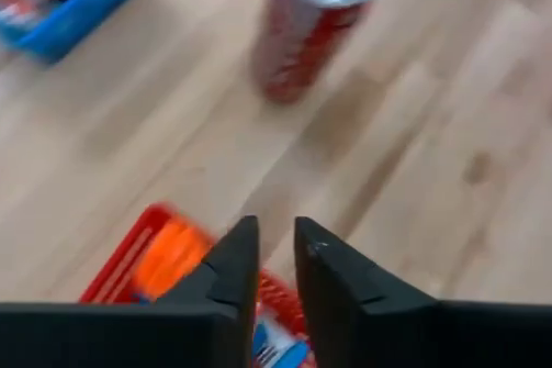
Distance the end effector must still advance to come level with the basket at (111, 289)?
~0.085 m
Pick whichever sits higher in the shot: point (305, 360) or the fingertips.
The fingertips
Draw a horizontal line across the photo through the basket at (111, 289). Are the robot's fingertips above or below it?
Above
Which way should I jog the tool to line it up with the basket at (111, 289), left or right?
Left
